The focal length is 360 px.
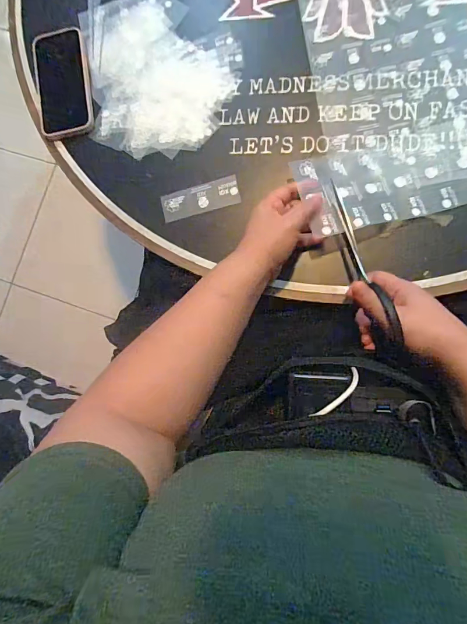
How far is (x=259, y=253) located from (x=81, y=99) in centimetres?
36.3

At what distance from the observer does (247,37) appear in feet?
1.579

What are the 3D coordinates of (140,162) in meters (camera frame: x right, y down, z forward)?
(-0.127, -0.202, 0.488)

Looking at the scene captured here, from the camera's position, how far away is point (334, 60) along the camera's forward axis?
18.17 inches

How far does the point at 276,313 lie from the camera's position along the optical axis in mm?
415

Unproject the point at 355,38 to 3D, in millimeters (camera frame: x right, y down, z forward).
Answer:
(156, -351, 461)

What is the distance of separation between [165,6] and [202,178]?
10.32 inches

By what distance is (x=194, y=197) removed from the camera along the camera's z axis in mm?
473

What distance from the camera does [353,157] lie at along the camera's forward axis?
0.443 m

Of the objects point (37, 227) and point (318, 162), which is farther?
point (37, 227)

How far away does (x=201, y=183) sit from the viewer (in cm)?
47.4

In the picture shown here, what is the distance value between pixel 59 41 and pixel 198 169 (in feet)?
0.915

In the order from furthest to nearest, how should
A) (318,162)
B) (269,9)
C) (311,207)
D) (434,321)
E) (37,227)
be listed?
(37,227), (269,9), (318,162), (311,207), (434,321)

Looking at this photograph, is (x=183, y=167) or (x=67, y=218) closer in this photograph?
(x=183, y=167)

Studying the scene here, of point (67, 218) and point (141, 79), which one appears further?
point (67, 218)

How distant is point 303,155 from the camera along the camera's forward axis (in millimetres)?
455

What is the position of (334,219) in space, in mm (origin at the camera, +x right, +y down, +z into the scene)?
(115, -105, 408)

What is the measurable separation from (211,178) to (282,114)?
0.124 m

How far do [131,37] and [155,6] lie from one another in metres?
0.056

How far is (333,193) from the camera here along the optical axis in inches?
16.31

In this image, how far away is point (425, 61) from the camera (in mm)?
445

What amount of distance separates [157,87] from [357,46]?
10.53 inches

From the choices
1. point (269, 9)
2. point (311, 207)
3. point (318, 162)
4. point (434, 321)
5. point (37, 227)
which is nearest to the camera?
point (434, 321)
